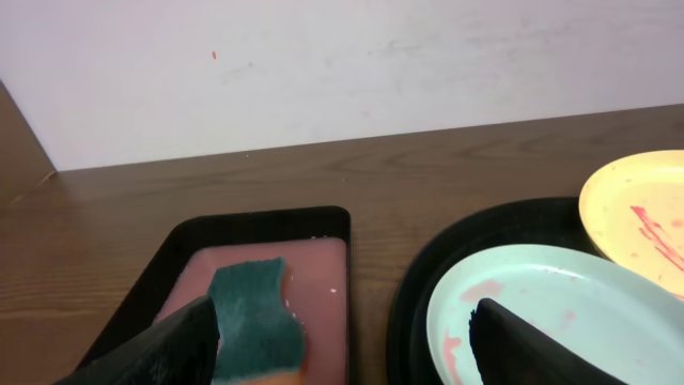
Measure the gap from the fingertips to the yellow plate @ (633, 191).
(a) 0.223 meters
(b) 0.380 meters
(b) 0.380 meters
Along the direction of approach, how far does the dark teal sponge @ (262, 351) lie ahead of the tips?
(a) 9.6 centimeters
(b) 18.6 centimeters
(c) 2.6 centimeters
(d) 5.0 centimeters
(a) 9.6 centimeters
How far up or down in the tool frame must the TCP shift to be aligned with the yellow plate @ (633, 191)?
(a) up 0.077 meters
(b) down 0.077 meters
(b) down 0.077 meters
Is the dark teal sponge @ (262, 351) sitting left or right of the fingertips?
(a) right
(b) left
(b) left
